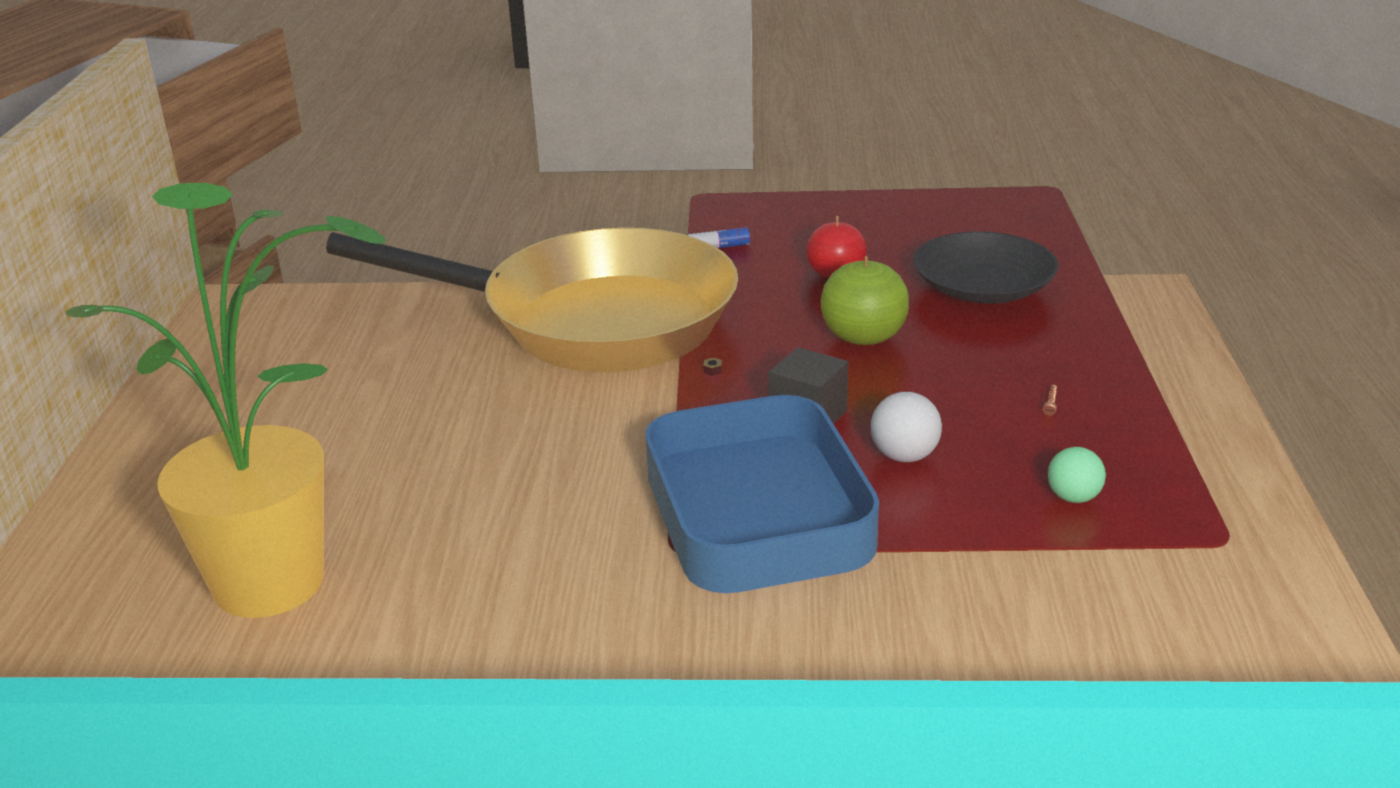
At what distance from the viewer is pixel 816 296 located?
4.639 feet

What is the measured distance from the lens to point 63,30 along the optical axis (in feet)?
6.113

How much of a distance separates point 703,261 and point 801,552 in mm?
473

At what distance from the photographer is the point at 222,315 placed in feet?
3.087

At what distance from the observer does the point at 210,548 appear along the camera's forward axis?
97.8 centimetres

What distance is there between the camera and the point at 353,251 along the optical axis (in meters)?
1.391

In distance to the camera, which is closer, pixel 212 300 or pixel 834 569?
pixel 834 569

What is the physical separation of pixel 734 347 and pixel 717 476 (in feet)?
0.709

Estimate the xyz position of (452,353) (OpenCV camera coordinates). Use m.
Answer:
(-0.233, -0.038, 1.344)

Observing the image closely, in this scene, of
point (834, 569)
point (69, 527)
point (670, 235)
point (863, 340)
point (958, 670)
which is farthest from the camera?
point (670, 235)

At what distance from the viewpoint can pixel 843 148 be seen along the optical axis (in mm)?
3504

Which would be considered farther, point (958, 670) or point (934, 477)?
point (934, 477)

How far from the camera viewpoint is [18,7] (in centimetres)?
196.4

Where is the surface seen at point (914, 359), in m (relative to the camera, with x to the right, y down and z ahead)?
(0.196, -0.031, 1.302)

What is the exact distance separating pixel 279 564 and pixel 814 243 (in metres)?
0.647

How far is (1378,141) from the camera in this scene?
3433 mm

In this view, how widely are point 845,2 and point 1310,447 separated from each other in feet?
8.740
